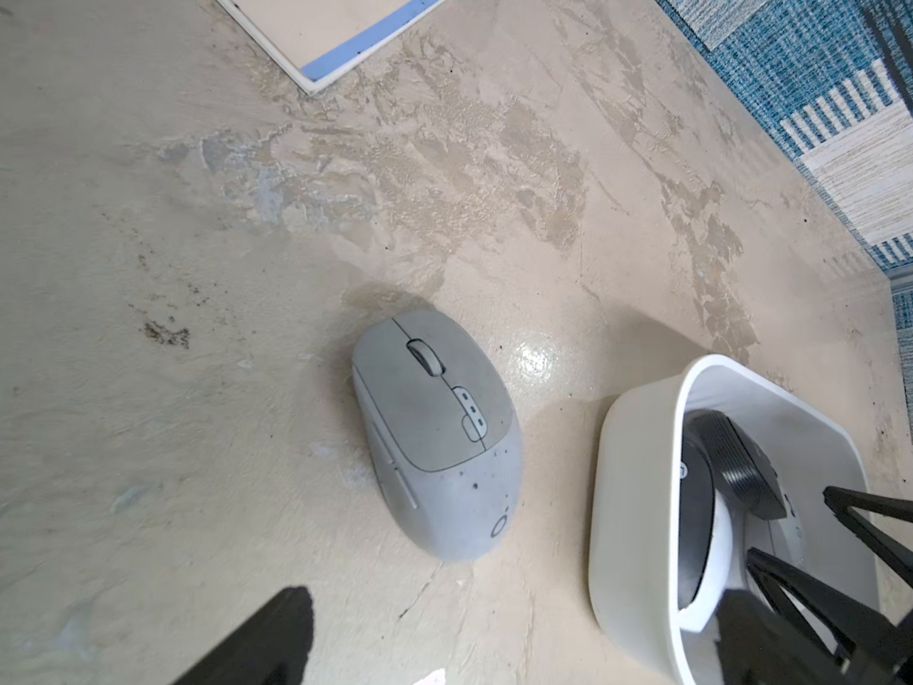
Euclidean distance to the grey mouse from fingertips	7.7 centimetres
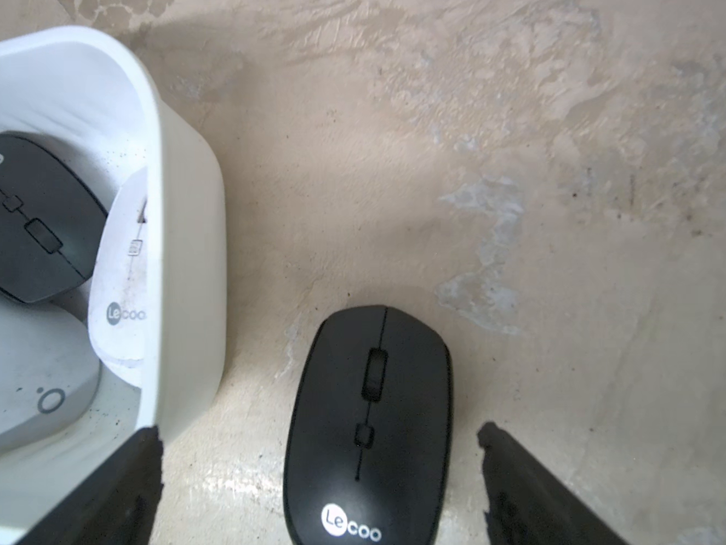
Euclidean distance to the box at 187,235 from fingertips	8.2 centimetres
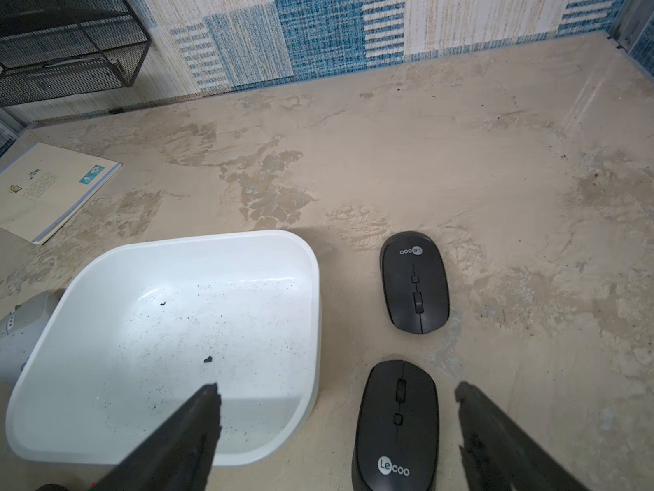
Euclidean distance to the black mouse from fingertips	13.5 centimetres
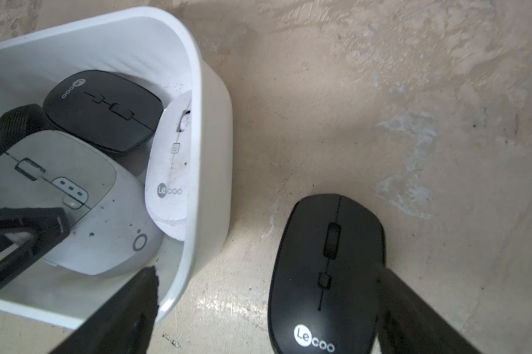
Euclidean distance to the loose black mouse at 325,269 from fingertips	5.3 centimetres
